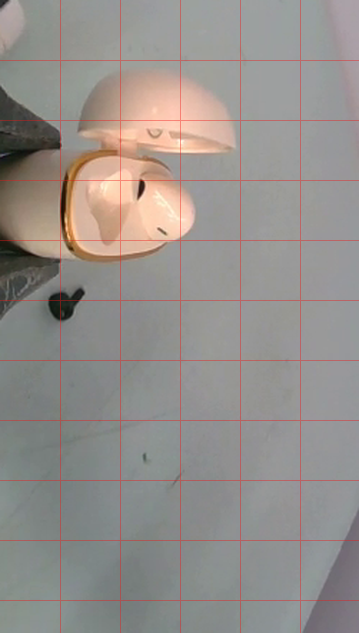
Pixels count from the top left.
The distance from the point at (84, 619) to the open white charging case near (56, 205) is 42 centimeters.
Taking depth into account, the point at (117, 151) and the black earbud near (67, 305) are 28 centimeters apart.
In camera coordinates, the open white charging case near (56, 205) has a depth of 11 centimeters.
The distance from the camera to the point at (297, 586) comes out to 72 centimeters.
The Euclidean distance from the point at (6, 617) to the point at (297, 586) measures 40 centimeters.
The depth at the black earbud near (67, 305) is 39 centimeters.
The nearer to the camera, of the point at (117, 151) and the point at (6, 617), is the point at (117, 151).
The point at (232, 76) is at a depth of 51 centimeters.
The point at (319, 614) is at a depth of 80 centimeters.
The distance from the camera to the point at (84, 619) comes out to 46 centimeters.
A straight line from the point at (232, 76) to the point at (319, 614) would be 63 centimeters long.
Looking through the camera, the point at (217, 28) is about 49 centimeters away.
